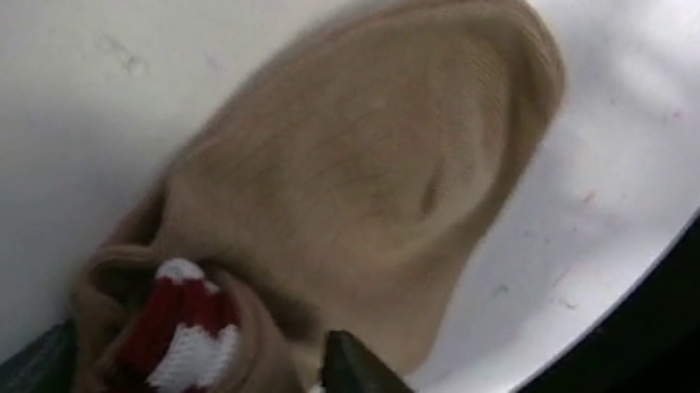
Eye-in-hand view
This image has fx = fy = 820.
Question: fingers to the taupe sock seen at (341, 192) how far
Give it in m.
Answer: Around 0.043 meters

